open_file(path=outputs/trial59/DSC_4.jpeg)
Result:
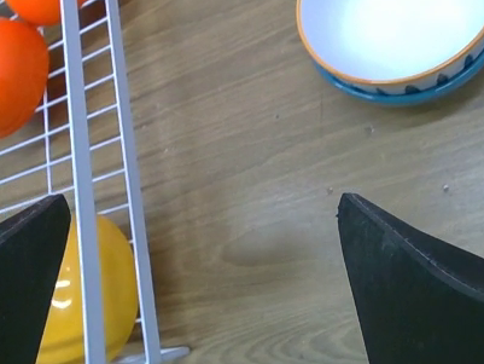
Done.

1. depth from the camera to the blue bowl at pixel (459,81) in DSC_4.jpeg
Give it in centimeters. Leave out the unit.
25.6
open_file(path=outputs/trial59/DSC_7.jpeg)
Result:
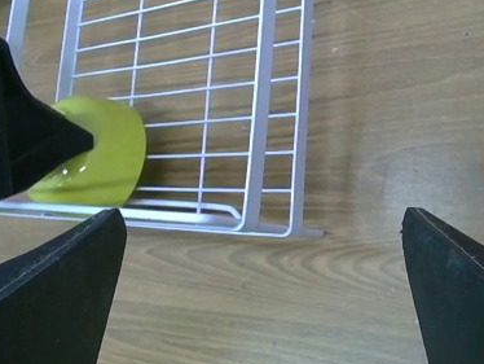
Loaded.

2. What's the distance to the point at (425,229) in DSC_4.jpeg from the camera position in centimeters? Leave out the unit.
29.4
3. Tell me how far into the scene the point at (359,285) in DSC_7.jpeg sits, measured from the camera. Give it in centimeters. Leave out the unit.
35.0
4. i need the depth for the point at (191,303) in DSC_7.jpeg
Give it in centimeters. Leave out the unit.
43.1
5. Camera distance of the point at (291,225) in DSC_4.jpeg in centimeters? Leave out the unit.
33.0
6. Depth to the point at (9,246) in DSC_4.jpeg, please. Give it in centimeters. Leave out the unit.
10.7
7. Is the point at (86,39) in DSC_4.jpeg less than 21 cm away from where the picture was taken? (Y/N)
N
